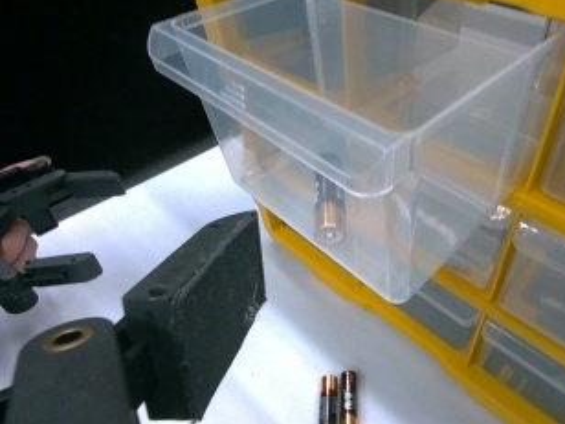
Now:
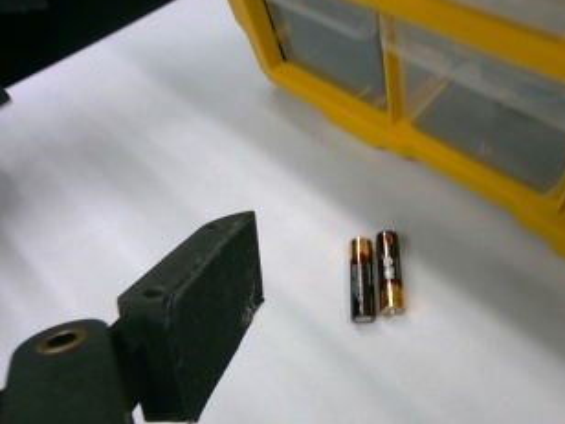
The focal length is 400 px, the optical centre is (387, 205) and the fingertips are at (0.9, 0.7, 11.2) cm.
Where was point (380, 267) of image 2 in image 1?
[342, 399]
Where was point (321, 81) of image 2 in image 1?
[309, 244]
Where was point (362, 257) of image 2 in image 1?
[329, 391]
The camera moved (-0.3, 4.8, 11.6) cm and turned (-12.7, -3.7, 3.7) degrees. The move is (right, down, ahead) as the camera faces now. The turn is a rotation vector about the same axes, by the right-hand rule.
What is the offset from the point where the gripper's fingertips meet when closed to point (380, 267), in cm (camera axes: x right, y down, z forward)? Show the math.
In image 1: (342, 399)
Lens distortion: small, but the parallax is too slight for a reliable depth
Depth by eye: about 22.9 cm
Right of the camera = (x - centre x) * depth / focal length = (380 - 387) * 22.9 / 400 = -0.4 cm
Down from the camera = (y - centre y) * depth / focal length = (267 - 205) * 22.9 / 400 = 3.5 cm
Offset = (right, down, depth) - fingertips = (-0.4, 3.5, 22.9) - (0.9, 0.7, 11.2) = (-1.3, 2.8, 11.7) cm
If I closed now, would that point be between the fingertips? no
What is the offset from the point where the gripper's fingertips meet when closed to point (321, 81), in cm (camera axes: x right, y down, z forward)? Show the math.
In image 1: (309, 244)
Lens distortion: small
Without the rotation = (309, 244) rotated by (12.7, 3.7, -3.7) degrees = (335, 159)
Parallax in y = 159 - 81 = 78 px
Pixels from centre = 159 - 205 = -46 px
Depth = (focal length * move down - pixels from centre * move ahead) / parallax = (400 * 4.8 - (-46) * 11.6) / 78 = (1920 - (-533.6)) / 78 = 2453.6 / 78 = 31.5 cm
Right of the camera = (x - centre x) * depth / focal length = (321 - 387) * 31.5 / 400 = -5.2 cm
Down from the camera = (y - centre y) * depth / focal length = (81 - 205) * 31.5 / 400 = -9.8 cm
Offset = (right, down, depth) - fingertips = (-5.2, -9.8, 31.5) - (0.9, 0.7, 11.2) = (-6.1, -10.5, 20.3) cm
If I closed now, would that point be between the fingertips? no
